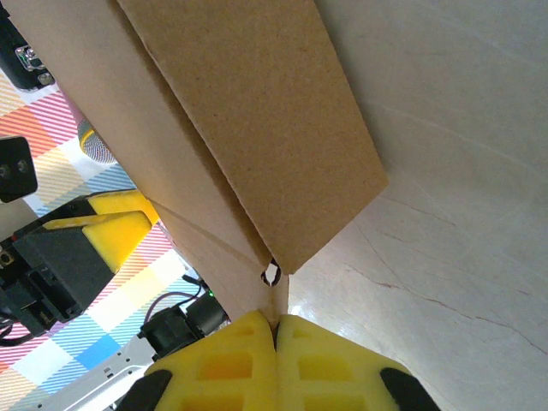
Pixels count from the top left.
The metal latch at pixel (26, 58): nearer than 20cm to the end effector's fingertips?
no
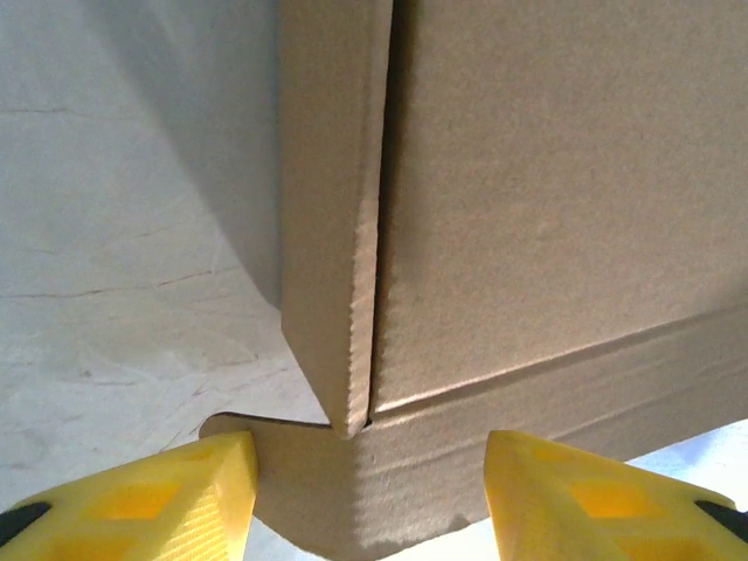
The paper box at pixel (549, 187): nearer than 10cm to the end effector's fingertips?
yes
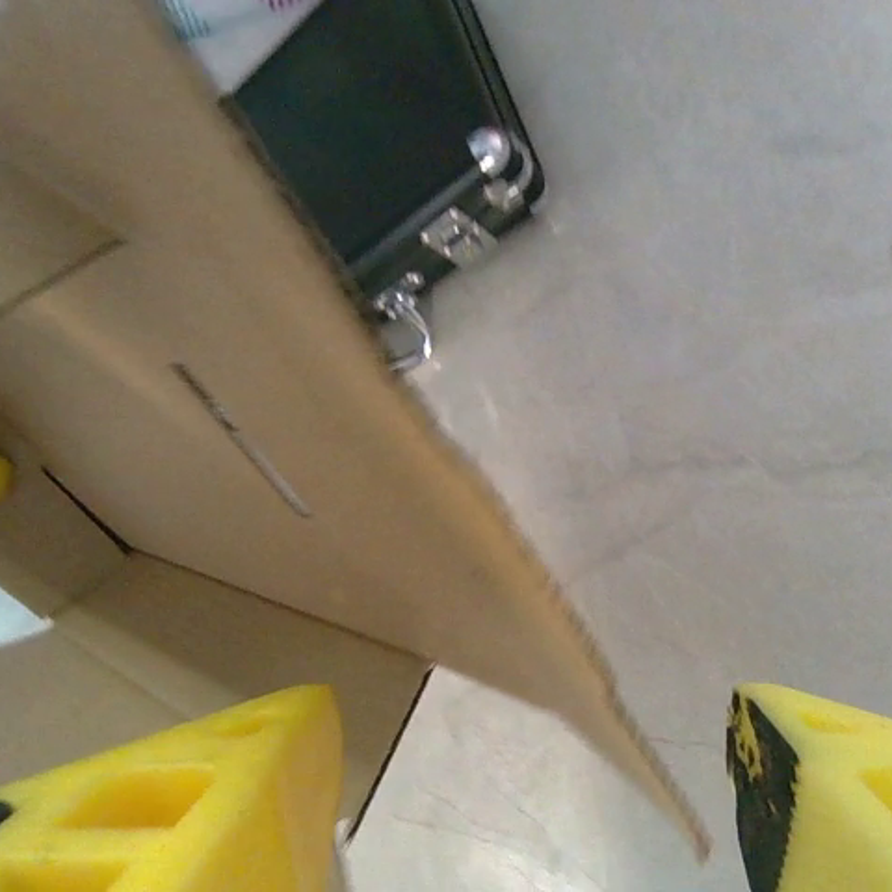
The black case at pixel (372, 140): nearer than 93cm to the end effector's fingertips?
yes
